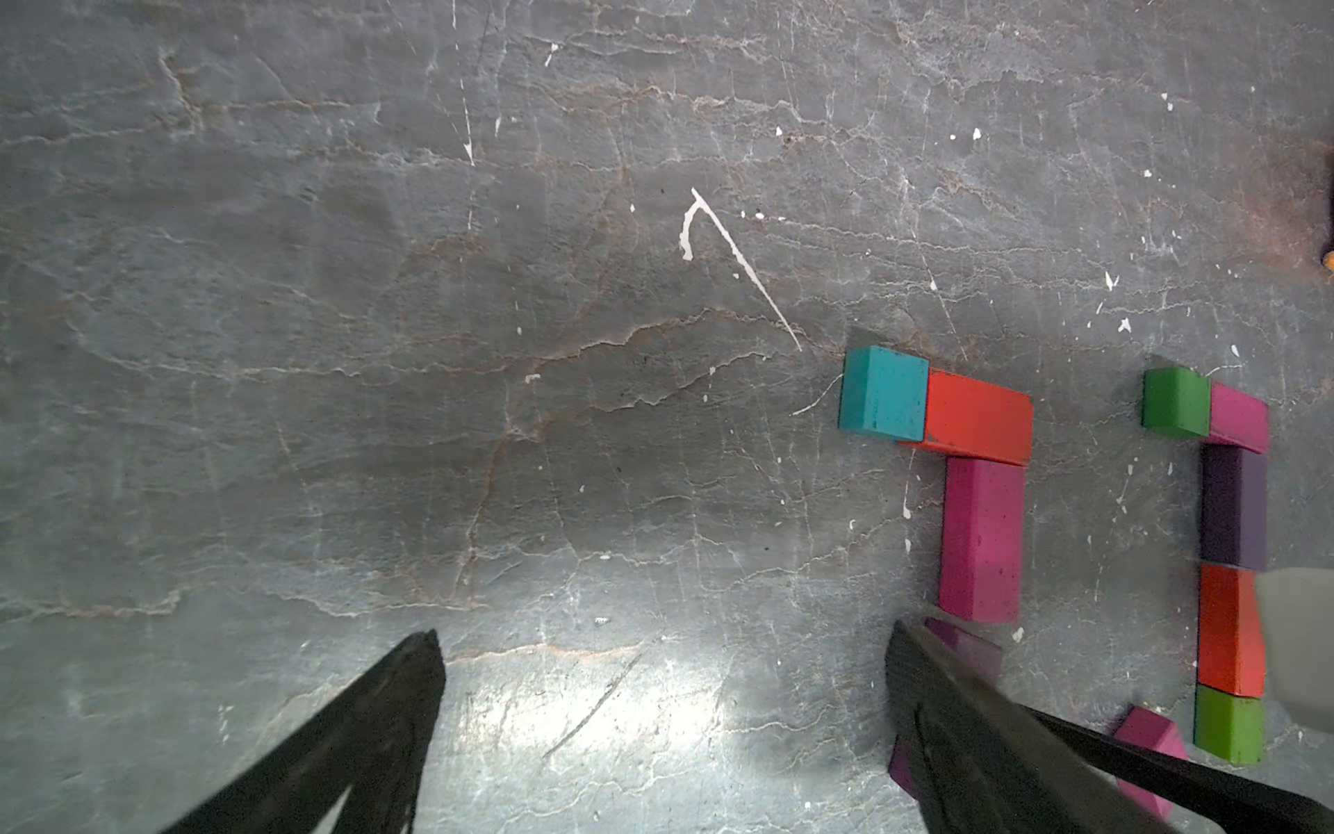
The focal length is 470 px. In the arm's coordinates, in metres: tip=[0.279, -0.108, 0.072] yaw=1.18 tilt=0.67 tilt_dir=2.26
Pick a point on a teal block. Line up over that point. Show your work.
Teal block: at (882, 409)
Spot straight below the gripper: (600, 585)
Offset right in the image ≈ 0.103 m
Offset up in the image ≈ 0.054 m
Image right, in the arm's axes = (cos(yaw), sin(yaw)) = (cos(1.18), sin(1.18)) = (0.381, 0.925)
Image up, in the arm's axes = (-sin(yaw), cos(yaw)) = (-0.925, 0.381)
Move = offset right × image right + offset up × image up = 0.103 × (0.381, 0.925) + 0.054 × (-0.925, 0.381) = (-0.011, 0.116) m
Goal = tip + move = (0.279, -0.108) + (-0.011, 0.116) = (0.268, 0.008) m
Distance to move = √((-0.011)² + 0.116²) = 0.117 m
Lined up before the move (within 0.02 m)? 0.117 ≥ 0.02, so no
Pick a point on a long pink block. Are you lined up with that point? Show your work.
Long pink block: at (984, 488)
Spot straight below the gripper: (600, 585)
Offset right in the image ≈ 0.155 m
Offset up in the image ≈ 0.026 m
Image right, in the arm's axes = (cos(yaw), sin(yaw)) = (cos(1.18), sin(1.18)) = (0.381, 0.925)
Image up, in the arm's axes = (-sin(yaw), cos(yaw)) = (-0.925, 0.381)
Move = offset right × image right + offset up × image up = 0.155 × (0.381, 0.925) + 0.026 × (-0.925, 0.381) = (0.035, 0.153) m
Goal = tip + move = (0.279, -0.108) + (0.035, 0.153) = (0.314, 0.045) m
Distance to move = √(0.035² + 0.153²) = 0.157 m
Lined up (within 0.02 m)? 0.157 ≥ 0.02, so no
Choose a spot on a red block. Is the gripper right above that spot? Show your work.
Red block: at (980, 415)
Spot straight below the gripper: (600, 585)
Offset right in the image ≈ 0.153 m
Offset up in the image ≈ 0.053 m
Image right, in the arm's axes = (cos(yaw), sin(yaw)) = (cos(1.18), sin(1.18)) = (0.381, 0.925)
Image up, in the arm's axes = (-sin(yaw), cos(yaw)) = (-0.925, 0.381)
Move = offset right × image right + offset up × image up = 0.153 × (0.381, 0.925) + 0.053 × (-0.925, 0.381) = (0.009, 0.162) m
Goal = tip + move = (0.279, -0.108) + (0.009, 0.162) = (0.288, 0.054) m
Distance to move = √(0.009² + 0.162²) = 0.162 m
Lined up (within 0.02 m)? 0.162 ≥ 0.02, so no
